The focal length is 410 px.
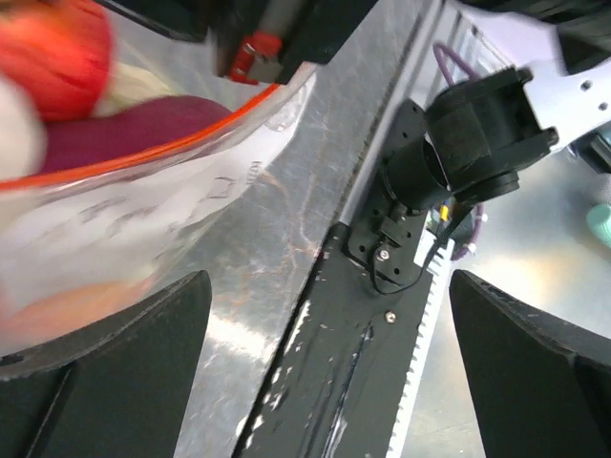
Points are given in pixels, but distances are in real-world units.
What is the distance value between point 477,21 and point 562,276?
36.3cm

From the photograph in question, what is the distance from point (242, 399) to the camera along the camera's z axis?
286mm

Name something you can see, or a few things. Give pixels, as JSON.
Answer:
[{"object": "bag", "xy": [96, 219]}, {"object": "red apple", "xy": [39, 43]}]

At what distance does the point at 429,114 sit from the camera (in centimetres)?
30.2

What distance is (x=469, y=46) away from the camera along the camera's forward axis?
0.530 m

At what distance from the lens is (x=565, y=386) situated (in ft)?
0.237

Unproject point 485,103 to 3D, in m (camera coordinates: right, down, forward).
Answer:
(0.123, -0.086, 0.273)

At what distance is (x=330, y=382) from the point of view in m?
0.316

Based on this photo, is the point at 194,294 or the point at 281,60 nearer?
the point at 281,60

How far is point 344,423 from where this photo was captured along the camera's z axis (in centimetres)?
31.1

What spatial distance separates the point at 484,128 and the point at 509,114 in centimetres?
1.9

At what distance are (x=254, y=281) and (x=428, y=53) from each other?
0.352 meters

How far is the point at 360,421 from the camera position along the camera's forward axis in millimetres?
317

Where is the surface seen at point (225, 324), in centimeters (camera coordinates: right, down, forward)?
(-5.5, 6.7, 29.4)

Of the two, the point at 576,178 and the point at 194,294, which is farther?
the point at 576,178

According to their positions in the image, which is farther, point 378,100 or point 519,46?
point 519,46

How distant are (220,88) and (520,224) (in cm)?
37.4

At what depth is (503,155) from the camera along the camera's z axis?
10.65 inches
